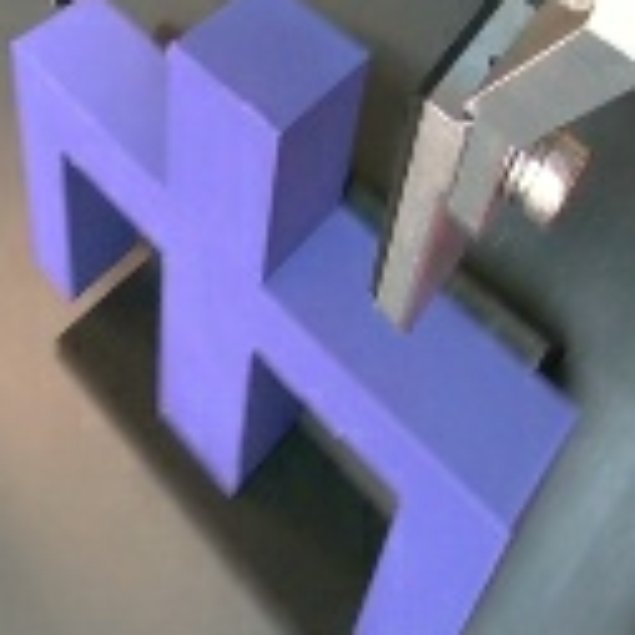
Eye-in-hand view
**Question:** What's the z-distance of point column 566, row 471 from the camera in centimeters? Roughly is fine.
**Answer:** 22 cm

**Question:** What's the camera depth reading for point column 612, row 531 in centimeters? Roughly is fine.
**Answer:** 22 cm

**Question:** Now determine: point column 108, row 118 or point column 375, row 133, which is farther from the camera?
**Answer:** point column 375, row 133

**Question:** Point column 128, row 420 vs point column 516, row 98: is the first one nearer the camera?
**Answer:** nope

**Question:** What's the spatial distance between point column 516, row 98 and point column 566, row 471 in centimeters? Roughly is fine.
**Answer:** 14 cm

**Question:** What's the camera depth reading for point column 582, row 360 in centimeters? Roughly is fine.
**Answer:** 22 cm

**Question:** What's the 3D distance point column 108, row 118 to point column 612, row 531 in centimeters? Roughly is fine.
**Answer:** 15 cm

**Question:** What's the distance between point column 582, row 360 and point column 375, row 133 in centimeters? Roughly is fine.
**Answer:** 8 cm

